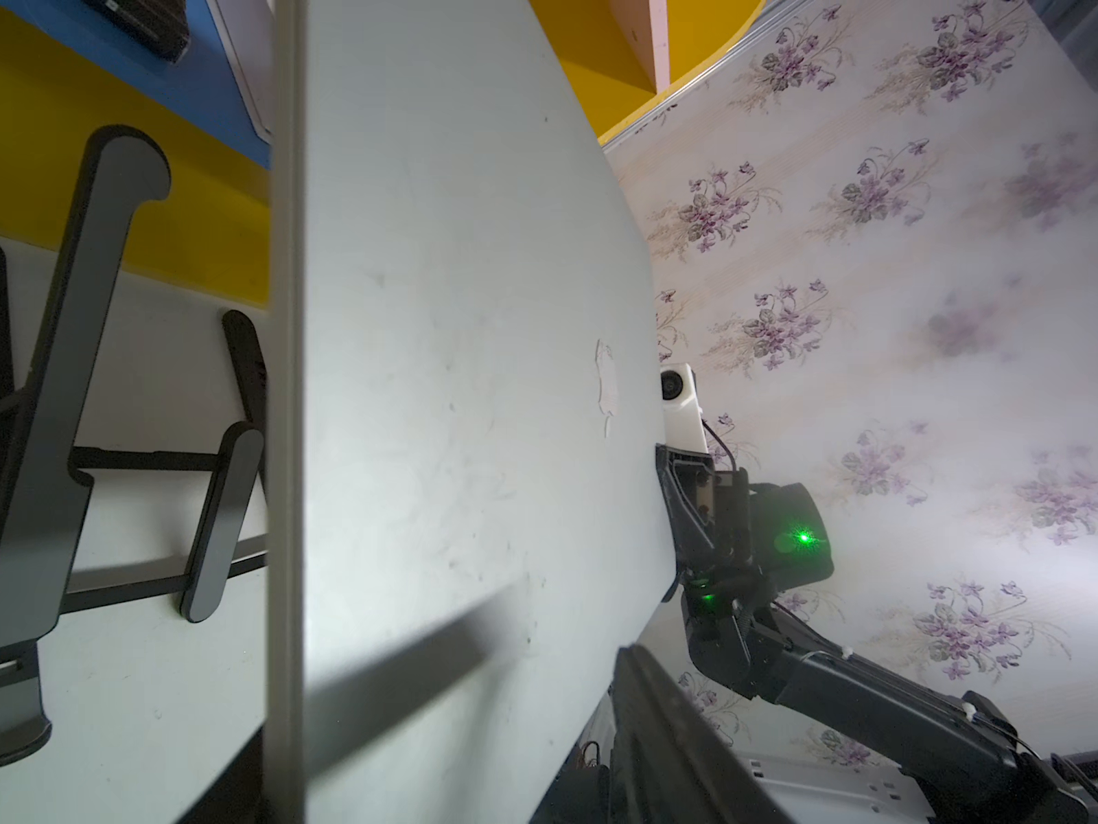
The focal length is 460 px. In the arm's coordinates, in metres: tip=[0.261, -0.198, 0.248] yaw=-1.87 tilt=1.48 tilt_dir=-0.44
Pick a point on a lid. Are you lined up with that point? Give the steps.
Lid: pixel (463, 358)
Spot straight below the gripper: (487, 667)
Gap right in the image ≈ -0.046 m
Gap up in the image ≈ 0.029 m
Image right, in the arm's axes = (cos(yaw), sin(yaw)) = (cos(-1.87), sin(-1.87)) = (-0.295, -0.956)
Image up, in the arm's axes = (-sin(yaw), cos(yaw)) = (0.956, -0.295)
Move = gap right · image right + gap up · image up = -0.046 · (-0.295, -0.956) + 0.029 · (0.956, -0.295) = (0.041, 0.035) m
Goal = tip + move = (0.261, -0.198) + (0.041, 0.035) = (0.302, -0.163) m
Length of the move = √(0.041² + 0.035²) = 0.054 m
Lined up (within 0.02 m)? 0.054 ≥ 0.02, so no
